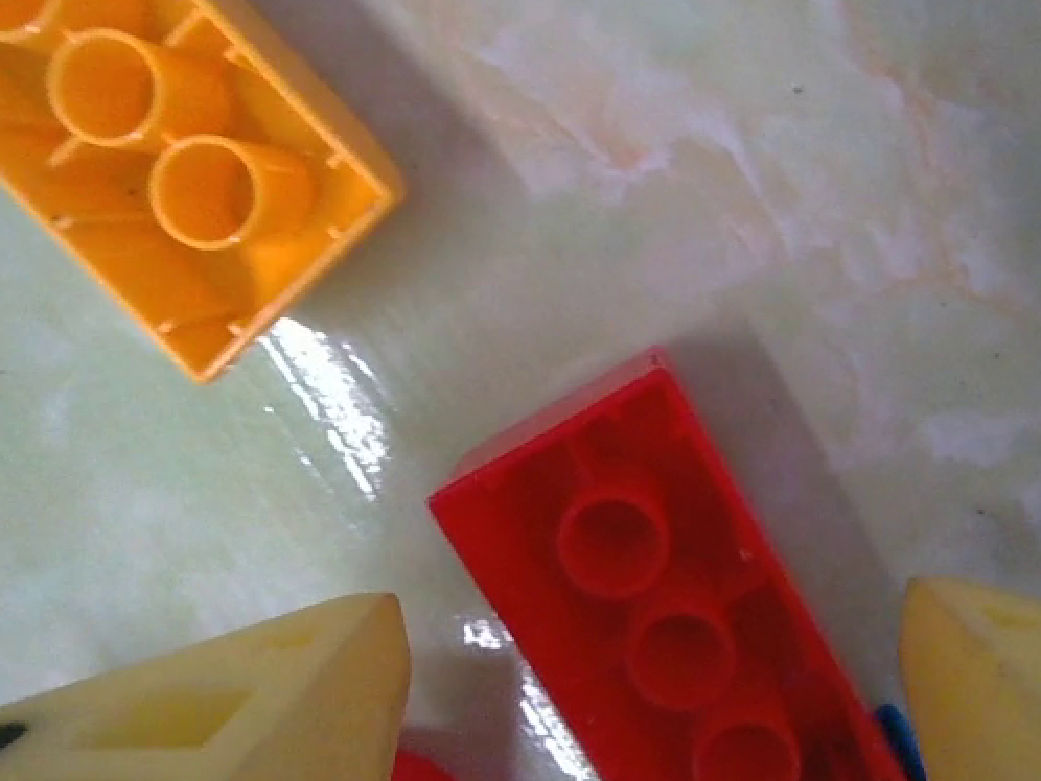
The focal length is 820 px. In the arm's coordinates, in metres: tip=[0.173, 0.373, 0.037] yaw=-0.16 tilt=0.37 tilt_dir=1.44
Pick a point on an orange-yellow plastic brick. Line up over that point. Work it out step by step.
Orange-yellow plastic brick: pixel (136, 105)
Spot straight below the gripper: (652, 598)
Offset right in the image ≈ -0.060 m
Offset up in the image ≈ 0.062 m
Image right, in the arm's axes = (cos(yaw), sin(yaw)) = (cos(-0.16), sin(-0.16)) = (0.987, -0.159)
Image up, in the arm's axes = (-sin(yaw), cos(yaw)) = (0.159, 0.987)
Move = offset right · image right + offset up · image up = -0.060 · (0.987, -0.159) + 0.062 · (0.159, 0.987) = (-0.049, 0.071) m
New position = tip + move = (0.173, 0.373) + (-0.049, 0.071) = (0.124, 0.444) m
Distance to move = √((-0.049)² + 0.071²) = 0.086 m
Lined up already (within 0.02 m)? 0.086 ≥ 0.02, so no
